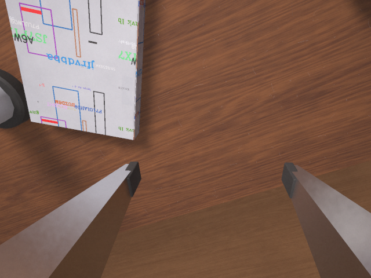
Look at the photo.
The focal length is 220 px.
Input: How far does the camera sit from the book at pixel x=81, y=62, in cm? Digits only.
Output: 29.3
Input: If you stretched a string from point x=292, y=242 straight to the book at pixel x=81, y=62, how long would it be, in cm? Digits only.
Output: 165.6
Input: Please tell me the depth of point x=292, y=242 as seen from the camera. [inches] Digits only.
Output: 56.3
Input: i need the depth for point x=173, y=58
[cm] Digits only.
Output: 30.0
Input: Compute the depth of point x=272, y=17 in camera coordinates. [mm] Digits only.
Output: 260
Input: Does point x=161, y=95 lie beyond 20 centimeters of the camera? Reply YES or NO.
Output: YES.
